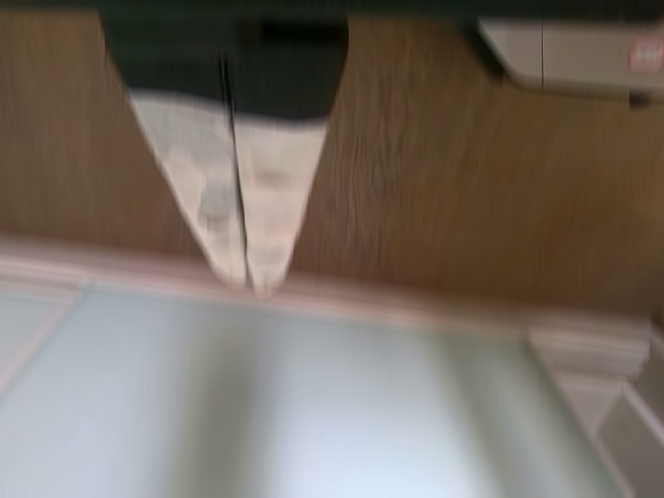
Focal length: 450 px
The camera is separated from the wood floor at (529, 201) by 32.1 inches.
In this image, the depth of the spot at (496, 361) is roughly 30.9 inches.
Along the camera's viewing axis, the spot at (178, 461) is 20.1 inches out.
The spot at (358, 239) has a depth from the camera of 33.5 inches.
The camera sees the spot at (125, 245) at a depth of 34.0 inches.
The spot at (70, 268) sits 31.2 inches from the camera.
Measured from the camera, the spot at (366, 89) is 28.4 inches away.
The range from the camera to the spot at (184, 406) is 22.9 inches.
